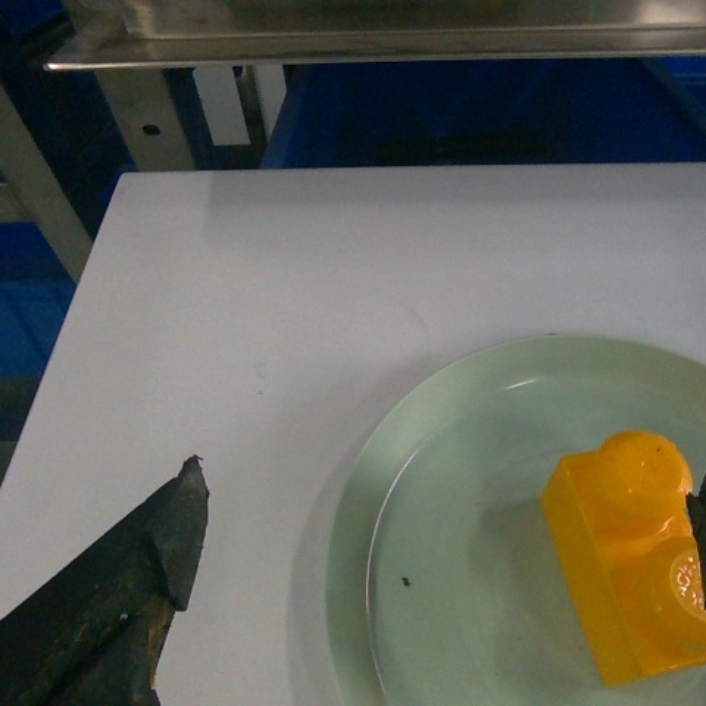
In photo terms, if a rope tied to the orange-yellow block @ (631, 559) is pulled rightwards, does the orange-yellow block @ (631, 559) move away from the centre or toward the centre? -> Away from the centre
If I crop the image to keep only what lies left of the gripper, will the orange-yellow block @ (631, 559) still be in the crop? -> No
